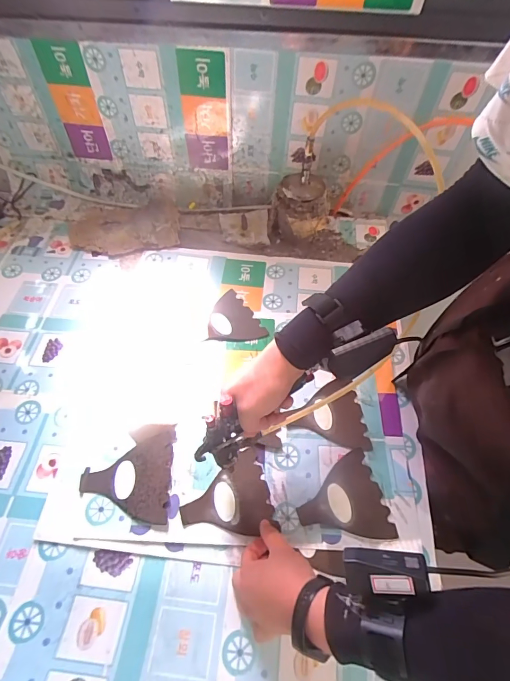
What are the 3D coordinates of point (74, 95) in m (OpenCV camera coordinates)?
(-0.324, -0.440, 0.657)

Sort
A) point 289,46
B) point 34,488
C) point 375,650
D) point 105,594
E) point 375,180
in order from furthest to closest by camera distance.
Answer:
point 375,180, point 289,46, point 34,488, point 105,594, point 375,650

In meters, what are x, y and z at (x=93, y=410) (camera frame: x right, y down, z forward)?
(-0.254, 0.110, 0.576)

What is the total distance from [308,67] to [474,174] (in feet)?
1.338

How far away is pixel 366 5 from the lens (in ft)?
1.726

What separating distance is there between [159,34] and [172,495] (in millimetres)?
692

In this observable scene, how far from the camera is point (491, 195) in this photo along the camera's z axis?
1.117 feet

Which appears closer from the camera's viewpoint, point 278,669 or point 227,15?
point 278,669

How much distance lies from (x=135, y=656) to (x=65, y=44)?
87.9 cm

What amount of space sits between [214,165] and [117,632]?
0.784 metres

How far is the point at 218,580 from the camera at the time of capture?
46.7cm

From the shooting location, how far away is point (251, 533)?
1.596 ft

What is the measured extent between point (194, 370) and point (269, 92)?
19.73 inches

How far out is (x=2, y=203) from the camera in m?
0.793

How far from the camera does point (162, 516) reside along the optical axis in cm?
49.0

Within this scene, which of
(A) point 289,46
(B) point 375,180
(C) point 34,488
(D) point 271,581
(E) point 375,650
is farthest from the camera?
(B) point 375,180

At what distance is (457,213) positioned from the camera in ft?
1.168

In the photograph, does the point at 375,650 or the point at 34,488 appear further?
the point at 34,488

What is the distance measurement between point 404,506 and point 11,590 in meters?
0.521

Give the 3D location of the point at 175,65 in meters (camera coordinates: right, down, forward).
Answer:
(-0.132, -0.457, 0.607)

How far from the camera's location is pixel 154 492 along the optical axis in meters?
0.505

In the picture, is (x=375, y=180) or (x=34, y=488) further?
(x=375, y=180)

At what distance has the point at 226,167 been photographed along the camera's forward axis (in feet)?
2.499
